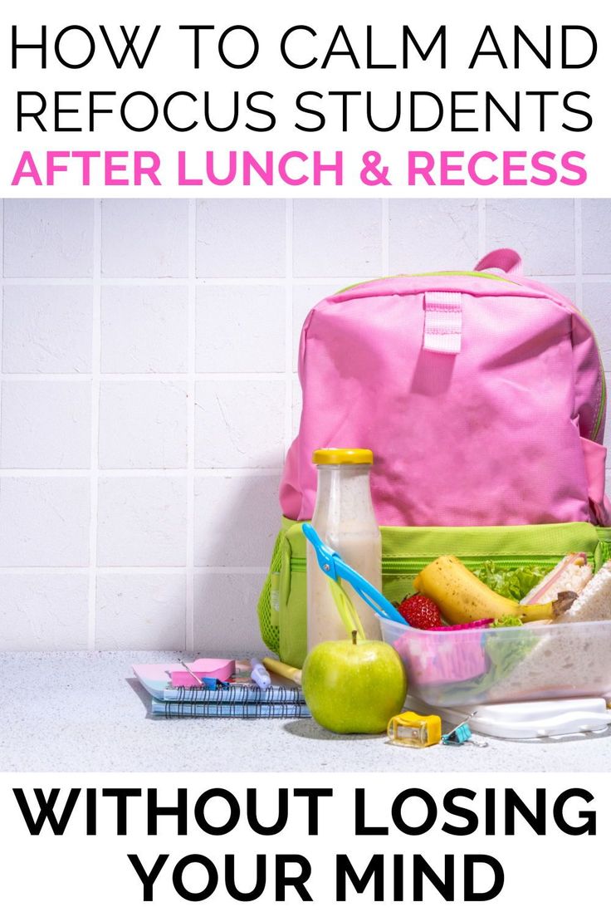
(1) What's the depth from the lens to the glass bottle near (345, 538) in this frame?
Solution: 1.067 meters
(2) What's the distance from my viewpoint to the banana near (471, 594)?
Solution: 1.039 meters
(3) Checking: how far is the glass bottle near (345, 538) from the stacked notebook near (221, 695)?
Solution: 0.150 meters
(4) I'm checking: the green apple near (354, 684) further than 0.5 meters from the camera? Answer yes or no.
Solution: yes
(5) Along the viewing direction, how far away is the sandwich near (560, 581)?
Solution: 1.043 meters
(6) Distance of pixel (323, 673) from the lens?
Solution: 0.974 meters
